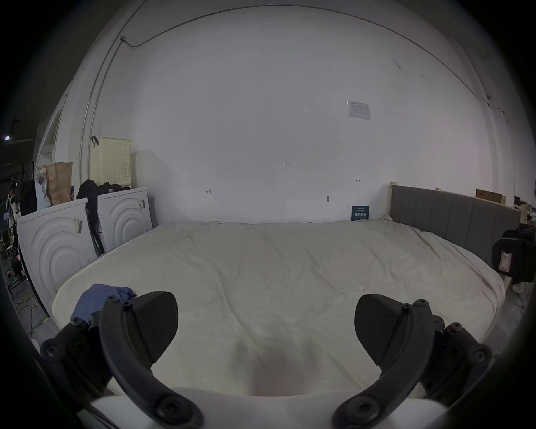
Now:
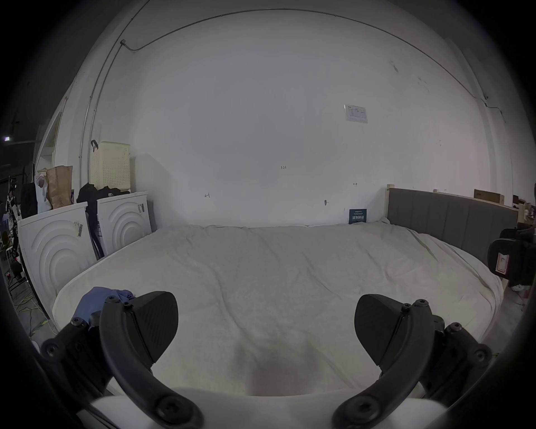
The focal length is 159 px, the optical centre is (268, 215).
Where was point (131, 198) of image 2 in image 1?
[132, 194]
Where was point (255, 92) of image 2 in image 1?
[258, 88]
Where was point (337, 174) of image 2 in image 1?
[339, 171]
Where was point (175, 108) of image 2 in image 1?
[176, 103]
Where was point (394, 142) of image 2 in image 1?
[397, 139]
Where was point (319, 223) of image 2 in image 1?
[321, 220]
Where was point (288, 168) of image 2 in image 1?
[291, 164]
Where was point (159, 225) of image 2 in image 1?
[160, 221]
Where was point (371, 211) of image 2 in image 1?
[374, 208]
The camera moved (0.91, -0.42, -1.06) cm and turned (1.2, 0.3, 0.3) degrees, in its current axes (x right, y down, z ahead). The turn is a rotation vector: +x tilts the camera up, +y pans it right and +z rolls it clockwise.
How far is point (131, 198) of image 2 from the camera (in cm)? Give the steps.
In image 1: (132, 194)
Lens distortion: too large to triangulate
Estimated depth ≈ 97.2 cm
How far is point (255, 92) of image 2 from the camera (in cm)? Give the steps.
In image 1: (258, 88)
Lens distortion: too large to triangulate
Estimated depth ≈ 107.2 cm
